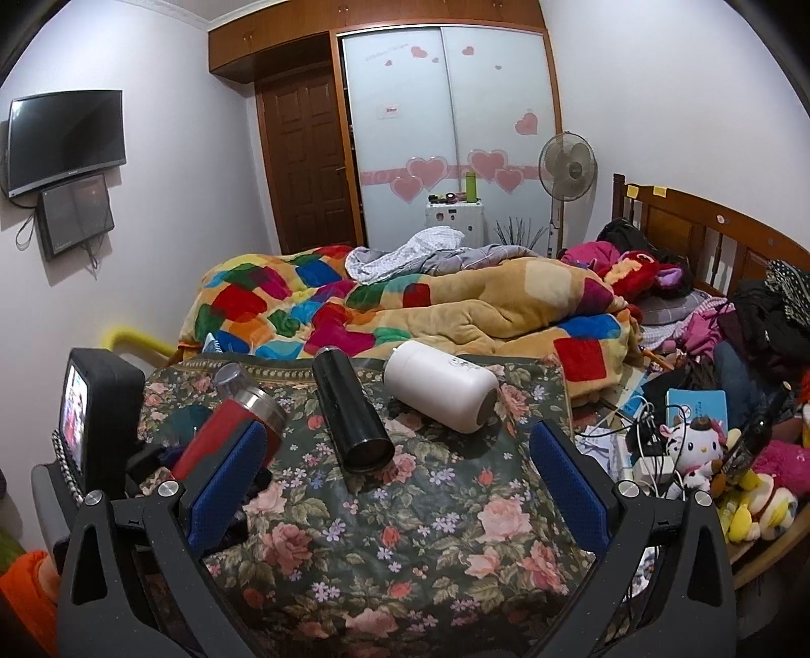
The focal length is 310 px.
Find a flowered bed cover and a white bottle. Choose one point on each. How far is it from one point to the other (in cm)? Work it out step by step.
Flowered bed cover: pixel (448, 551), depth: about 24.7 cm
White bottle: pixel (445, 387), depth: about 34.5 cm
Gap across the image: about 15.1 cm
Depth gap = 34.5 - 24.7 = 9.8 cm
Total distance = sqrt(gap across the image^2 + depth gap^2) = sqrt(15.1^2 + 9.8^2) = 18.0 cm
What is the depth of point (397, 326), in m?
0.777
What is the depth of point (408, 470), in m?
0.336
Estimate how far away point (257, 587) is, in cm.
21.7
